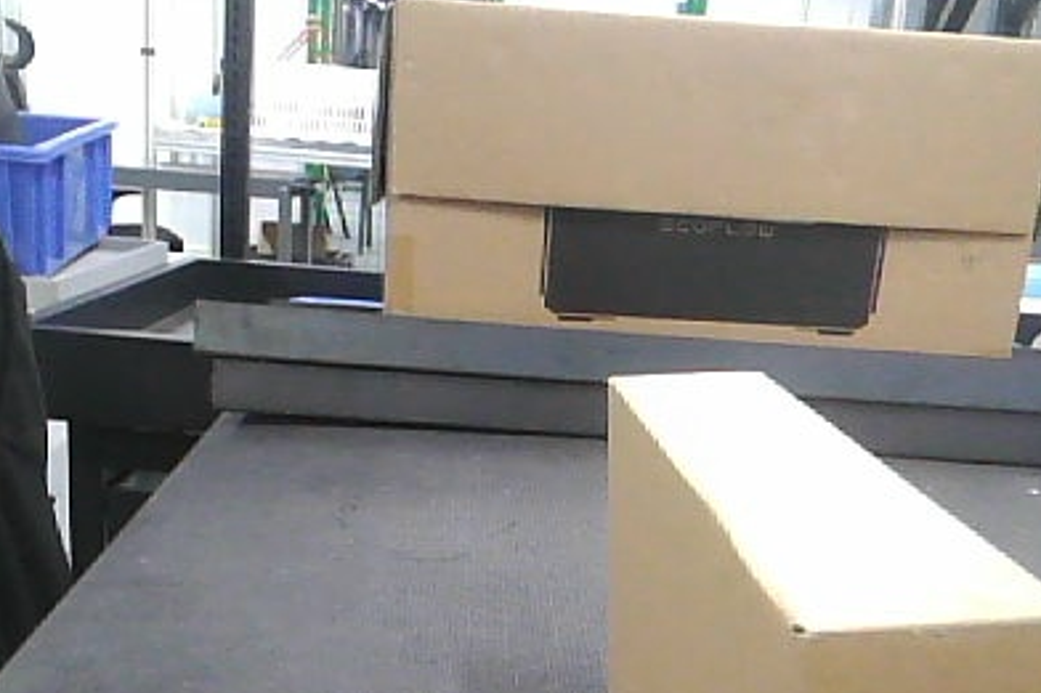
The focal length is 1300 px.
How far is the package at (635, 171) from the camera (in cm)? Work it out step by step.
Actual size ~ 47.3 cm
Edges: (385, 154), (1039, 200)
Size in the image = sqrt((1039 - 385)**2 + (200 - 154)**2) = 656 px
Depth = focal length * actual size / size in the image = 1300 * 47.3 / 656 = 93.7 cm
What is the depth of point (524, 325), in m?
0.962
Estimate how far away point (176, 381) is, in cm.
140.0
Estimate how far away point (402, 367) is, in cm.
94.2
